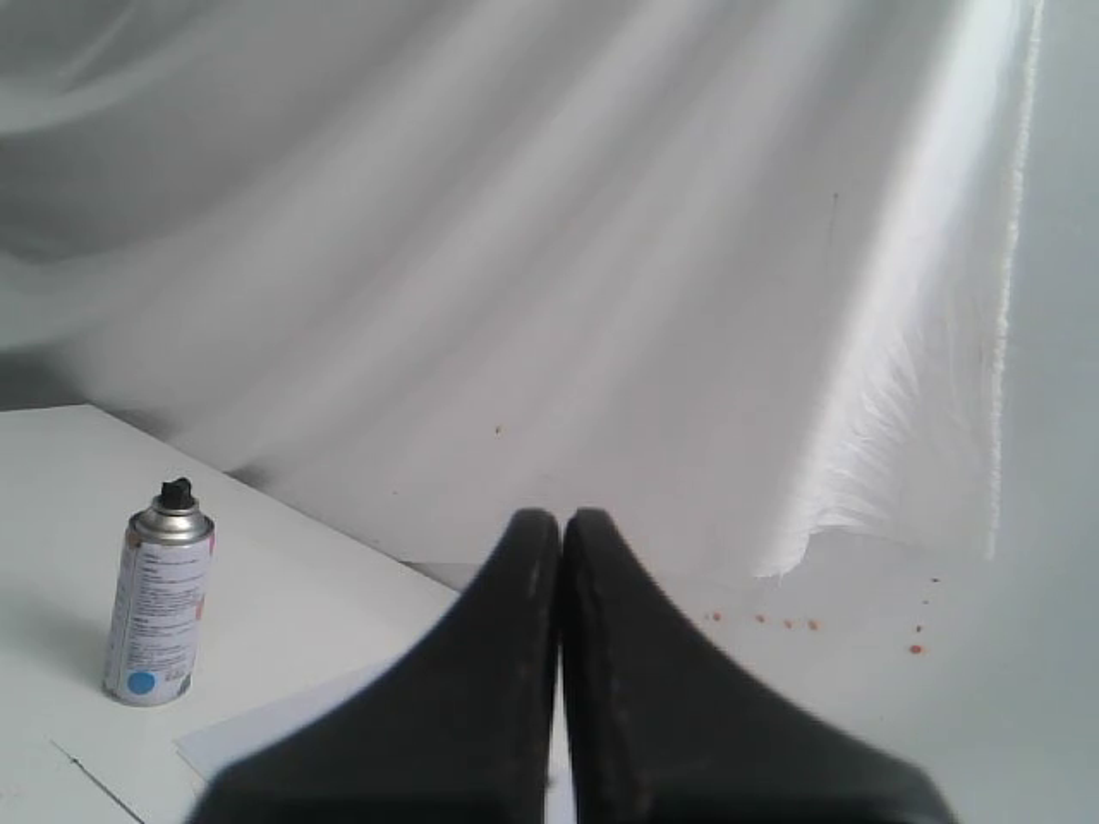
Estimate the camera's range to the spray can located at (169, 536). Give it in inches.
about 23.0 in

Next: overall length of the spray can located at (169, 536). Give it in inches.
about 6.6 in

